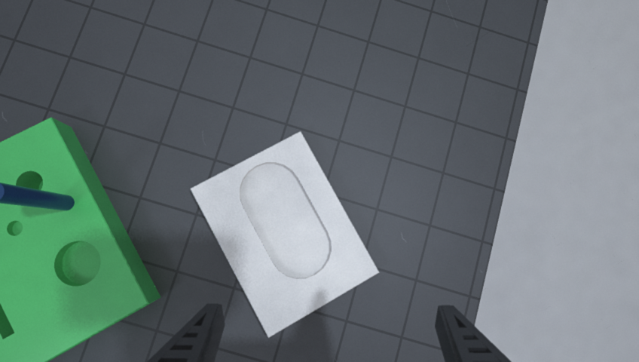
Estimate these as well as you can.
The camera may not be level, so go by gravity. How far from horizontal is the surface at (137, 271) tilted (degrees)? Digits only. 90
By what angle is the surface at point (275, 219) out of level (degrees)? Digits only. 0
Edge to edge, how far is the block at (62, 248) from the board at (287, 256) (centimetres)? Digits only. 4.3
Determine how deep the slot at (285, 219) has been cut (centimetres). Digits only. 0.5
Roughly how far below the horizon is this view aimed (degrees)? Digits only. 81
